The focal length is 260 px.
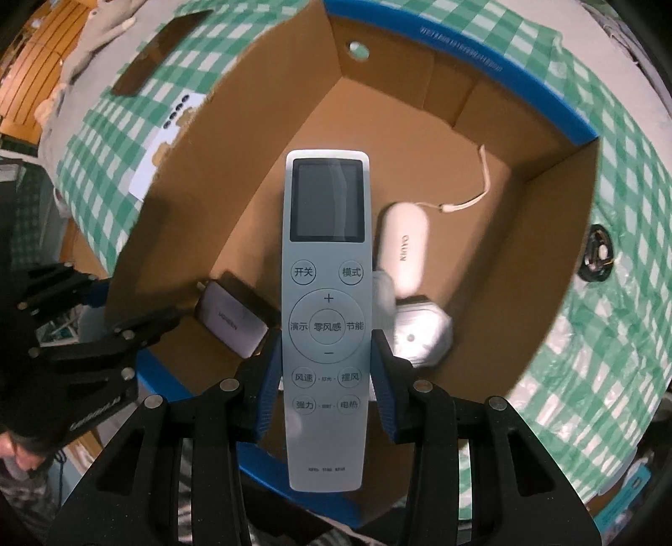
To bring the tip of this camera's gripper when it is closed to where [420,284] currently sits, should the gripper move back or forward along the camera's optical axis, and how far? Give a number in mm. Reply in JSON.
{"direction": "forward", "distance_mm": 75}

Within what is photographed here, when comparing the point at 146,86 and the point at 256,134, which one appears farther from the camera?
the point at 146,86

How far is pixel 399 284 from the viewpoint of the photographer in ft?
0.598

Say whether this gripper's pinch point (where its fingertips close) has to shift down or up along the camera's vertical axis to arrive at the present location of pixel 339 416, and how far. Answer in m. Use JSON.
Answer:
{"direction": "down", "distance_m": 0.030}

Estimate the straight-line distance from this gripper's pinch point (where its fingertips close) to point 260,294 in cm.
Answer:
11.7

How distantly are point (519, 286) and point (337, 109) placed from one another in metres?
0.217

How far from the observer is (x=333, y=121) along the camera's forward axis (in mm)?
217

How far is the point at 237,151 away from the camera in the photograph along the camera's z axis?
17.4cm

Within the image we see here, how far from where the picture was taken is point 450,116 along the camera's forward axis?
184 millimetres

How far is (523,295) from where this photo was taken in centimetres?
12.6

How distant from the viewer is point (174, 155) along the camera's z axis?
0.126 metres

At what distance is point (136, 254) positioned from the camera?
139mm

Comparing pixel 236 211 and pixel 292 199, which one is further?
pixel 236 211

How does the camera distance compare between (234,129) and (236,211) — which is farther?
(236,211)

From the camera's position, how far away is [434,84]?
15.7cm

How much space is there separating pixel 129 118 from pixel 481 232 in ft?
1.696

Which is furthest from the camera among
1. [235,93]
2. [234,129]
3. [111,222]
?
[111,222]

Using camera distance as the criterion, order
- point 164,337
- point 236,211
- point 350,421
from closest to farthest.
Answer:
point 350,421 → point 164,337 → point 236,211

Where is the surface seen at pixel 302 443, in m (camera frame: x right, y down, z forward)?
(-0.011, 0.083, 0.106)

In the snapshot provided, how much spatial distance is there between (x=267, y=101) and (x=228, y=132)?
1.63 inches

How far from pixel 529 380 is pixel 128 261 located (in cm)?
35.0

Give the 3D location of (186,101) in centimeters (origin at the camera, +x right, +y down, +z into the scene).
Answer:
(-18.5, -22.7, 25.5)

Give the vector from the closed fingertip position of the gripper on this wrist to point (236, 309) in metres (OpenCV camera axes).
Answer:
(-0.070, -0.007, 0.063)

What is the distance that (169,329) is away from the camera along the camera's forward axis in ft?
0.490

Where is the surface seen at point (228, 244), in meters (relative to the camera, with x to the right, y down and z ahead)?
(-0.092, -0.026, 0.234)

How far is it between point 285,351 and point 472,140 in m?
0.235

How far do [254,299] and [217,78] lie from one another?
0.287 m
